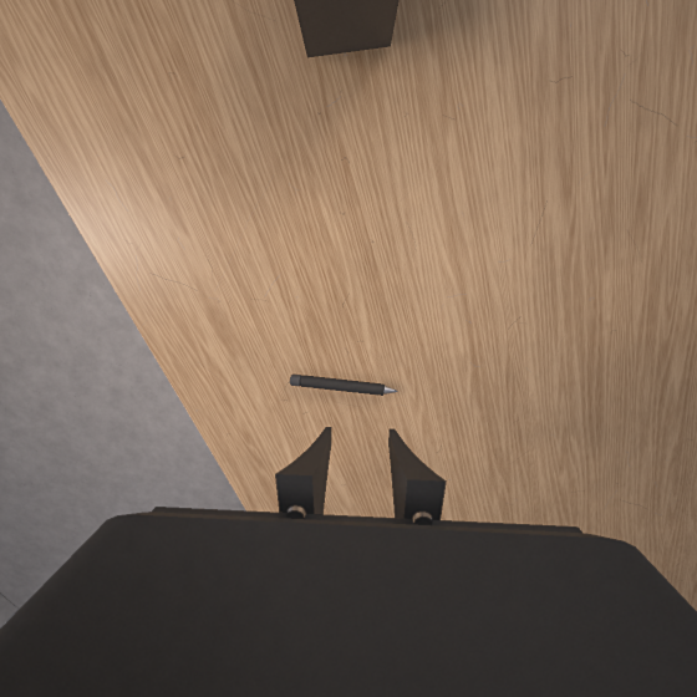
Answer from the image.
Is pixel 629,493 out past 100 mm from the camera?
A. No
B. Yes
B.
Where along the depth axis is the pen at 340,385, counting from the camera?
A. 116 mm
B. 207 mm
B.
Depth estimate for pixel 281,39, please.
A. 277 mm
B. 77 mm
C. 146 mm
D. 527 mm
C.
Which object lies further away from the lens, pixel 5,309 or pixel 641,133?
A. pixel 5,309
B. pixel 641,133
A.
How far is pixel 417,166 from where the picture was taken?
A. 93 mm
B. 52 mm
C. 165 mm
C.
